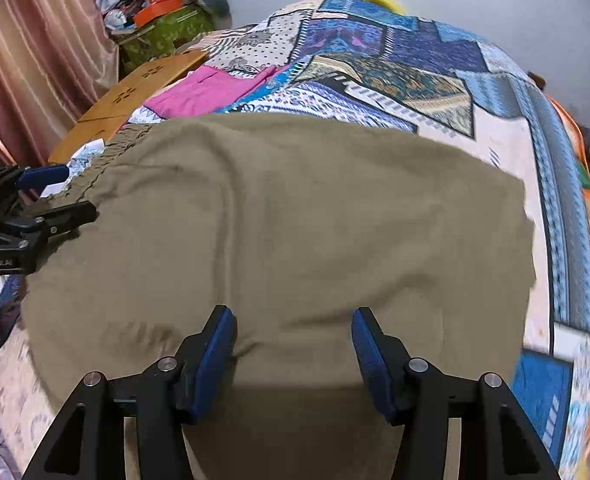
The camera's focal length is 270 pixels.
the spot at [139, 259] camera depth (millimeters): 134
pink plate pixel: Not in frame.
Distance (the spot at [234, 94], the pants located at [299, 222]) (millimeters): 352
